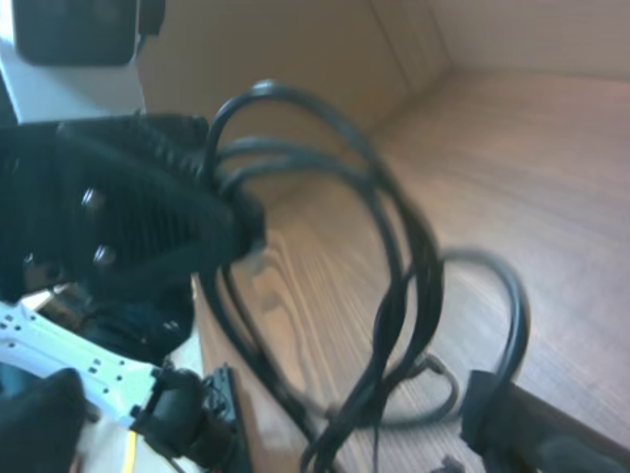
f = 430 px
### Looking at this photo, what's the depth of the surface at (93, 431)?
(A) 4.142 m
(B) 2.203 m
B

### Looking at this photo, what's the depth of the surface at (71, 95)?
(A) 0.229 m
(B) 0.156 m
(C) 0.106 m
B

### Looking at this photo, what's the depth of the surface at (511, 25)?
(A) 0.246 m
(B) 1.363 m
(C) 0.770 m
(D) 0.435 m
C

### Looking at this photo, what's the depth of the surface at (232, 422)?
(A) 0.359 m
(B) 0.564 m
B

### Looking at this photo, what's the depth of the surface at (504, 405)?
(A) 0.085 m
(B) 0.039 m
A

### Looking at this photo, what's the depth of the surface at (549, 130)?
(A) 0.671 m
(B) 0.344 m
A

